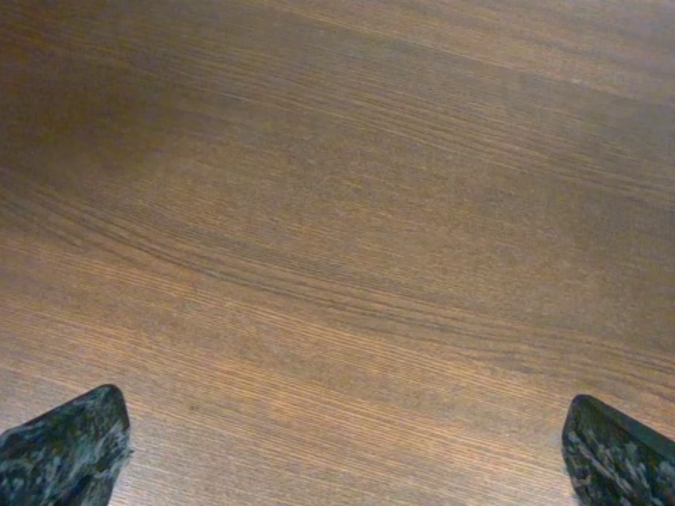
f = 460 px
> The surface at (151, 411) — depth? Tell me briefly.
33.9cm, roughly.
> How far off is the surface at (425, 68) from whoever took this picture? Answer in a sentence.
That's 43.3cm.
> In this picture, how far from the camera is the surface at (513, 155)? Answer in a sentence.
The camera is 40.3cm from the surface at (513, 155).
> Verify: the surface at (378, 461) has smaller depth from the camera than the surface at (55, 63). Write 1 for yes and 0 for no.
1
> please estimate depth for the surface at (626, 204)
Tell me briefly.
Looks like 38.7cm.
